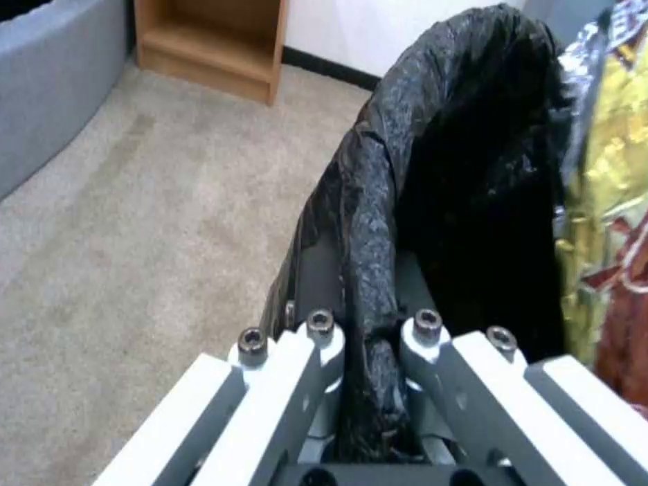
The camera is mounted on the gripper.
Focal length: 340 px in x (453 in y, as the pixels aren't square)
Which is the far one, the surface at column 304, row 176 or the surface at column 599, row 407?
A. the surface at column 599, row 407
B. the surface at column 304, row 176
B
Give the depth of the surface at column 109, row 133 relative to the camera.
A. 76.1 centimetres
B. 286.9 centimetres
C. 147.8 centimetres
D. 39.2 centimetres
A
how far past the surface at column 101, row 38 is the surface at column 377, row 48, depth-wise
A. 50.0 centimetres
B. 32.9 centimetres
A
